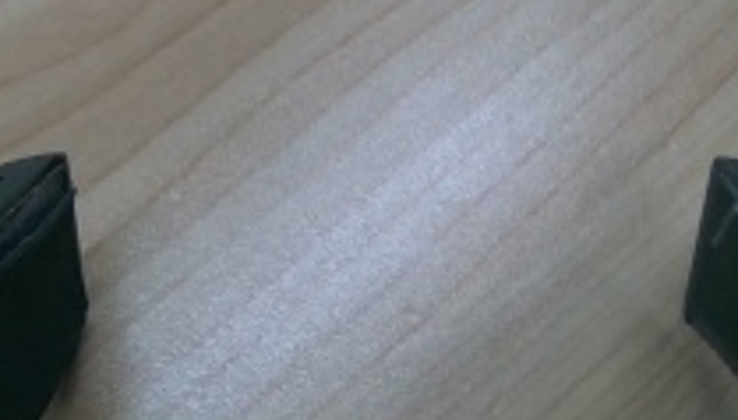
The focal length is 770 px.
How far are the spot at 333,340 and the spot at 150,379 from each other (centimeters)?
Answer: 2.5
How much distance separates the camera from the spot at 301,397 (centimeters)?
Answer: 10.0
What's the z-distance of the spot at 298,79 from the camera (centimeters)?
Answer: 12.1
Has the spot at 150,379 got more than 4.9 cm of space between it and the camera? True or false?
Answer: True.
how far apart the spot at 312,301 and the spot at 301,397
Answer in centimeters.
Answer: 1.3
